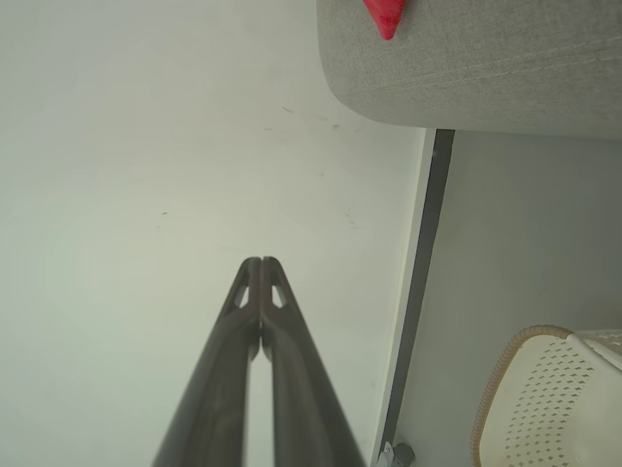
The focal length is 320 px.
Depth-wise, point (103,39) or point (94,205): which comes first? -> point (103,39)
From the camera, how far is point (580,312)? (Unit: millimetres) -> ~457 mm
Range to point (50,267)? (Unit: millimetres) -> ~579 mm
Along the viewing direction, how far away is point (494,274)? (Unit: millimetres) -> ~599 mm
